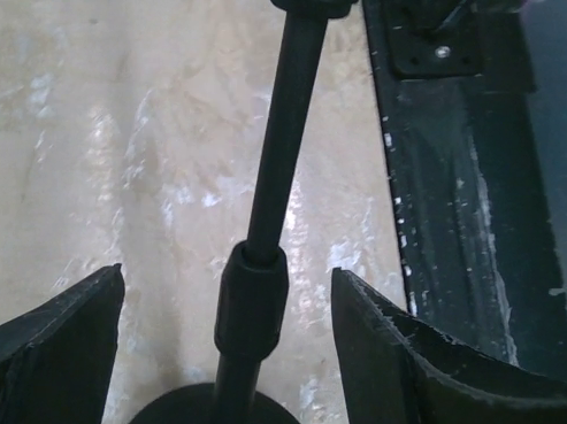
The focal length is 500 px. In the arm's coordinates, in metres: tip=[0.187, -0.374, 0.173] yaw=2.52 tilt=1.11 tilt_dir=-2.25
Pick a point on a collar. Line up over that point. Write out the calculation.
Collar: at (252, 305)
Going straight down, the gripper lands at: (221, 286)
Error right in the picture ≈ 0.011 m
Error up in the picture ≈ -0.007 m
Picture right, in the arm's axes = (cos(yaw), sin(yaw)) = (cos(2.52), sin(2.52)) = (-0.813, 0.582)
Picture up, in the arm's axes = (-sin(yaw), cos(yaw)) = (-0.582, -0.813)
Move = error right * picture right + error up * picture up = 0.011 * (-0.813, 0.582) + (-0.007) * (-0.582, -0.813) = (-0.005, 0.012) m
Target = tip + move = (0.187, -0.374) + (-0.005, 0.012) = (0.182, -0.362) m
Distance to move = sqrt((-0.005)^2 + 0.012^2) = 0.013 m
Lined up before the move (within 0.02 m)? 0.013 < 0.02, so yes
